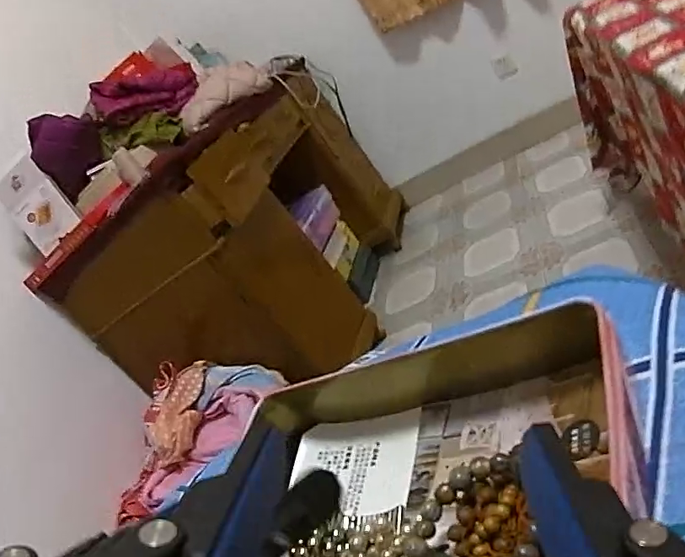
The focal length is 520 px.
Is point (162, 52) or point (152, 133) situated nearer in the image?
point (152, 133)

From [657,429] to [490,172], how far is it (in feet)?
6.39

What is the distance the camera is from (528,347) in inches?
8.37

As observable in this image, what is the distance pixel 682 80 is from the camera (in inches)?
15.83

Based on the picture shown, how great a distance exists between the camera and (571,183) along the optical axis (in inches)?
61.21

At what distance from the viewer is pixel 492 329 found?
212mm

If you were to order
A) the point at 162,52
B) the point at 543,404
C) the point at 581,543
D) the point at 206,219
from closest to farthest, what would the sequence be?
the point at 581,543 < the point at 543,404 < the point at 206,219 < the point at 162,52

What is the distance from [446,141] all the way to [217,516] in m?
2.12

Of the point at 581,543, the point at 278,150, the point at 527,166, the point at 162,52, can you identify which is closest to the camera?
the point at 581,543

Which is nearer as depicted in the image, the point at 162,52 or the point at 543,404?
the point at 543,404

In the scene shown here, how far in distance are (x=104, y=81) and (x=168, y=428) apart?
109.5 cm

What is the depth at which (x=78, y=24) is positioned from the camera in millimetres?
1689

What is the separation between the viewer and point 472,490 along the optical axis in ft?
0.57

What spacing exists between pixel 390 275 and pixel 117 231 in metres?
1.02

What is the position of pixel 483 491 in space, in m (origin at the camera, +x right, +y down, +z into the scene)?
(0.050, 0.077, 0.170)

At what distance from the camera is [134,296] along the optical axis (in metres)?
1.21

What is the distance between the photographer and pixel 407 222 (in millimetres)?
2137

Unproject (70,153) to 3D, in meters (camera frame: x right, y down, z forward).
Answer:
(-0.735, -0.336, 1.223)

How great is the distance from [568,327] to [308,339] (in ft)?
3.53

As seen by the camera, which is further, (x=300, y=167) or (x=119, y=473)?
(x=300, y=167)

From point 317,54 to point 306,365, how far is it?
4.277ft

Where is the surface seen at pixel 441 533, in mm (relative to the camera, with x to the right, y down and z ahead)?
(37, 100, 182)

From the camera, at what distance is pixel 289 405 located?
29.1 cm
